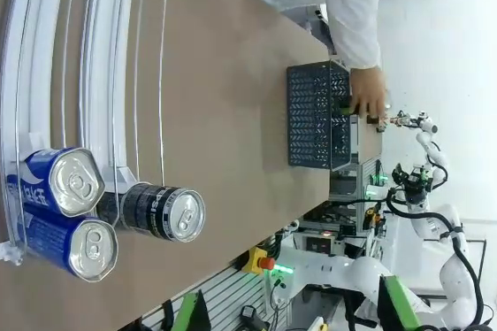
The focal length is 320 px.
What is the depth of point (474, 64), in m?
3.37
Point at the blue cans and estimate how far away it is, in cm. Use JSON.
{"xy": [71, 181], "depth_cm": 20.0}
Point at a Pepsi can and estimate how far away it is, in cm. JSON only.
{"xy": [164, 212], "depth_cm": 29.8}
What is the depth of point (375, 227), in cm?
295.3
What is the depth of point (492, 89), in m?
3.35
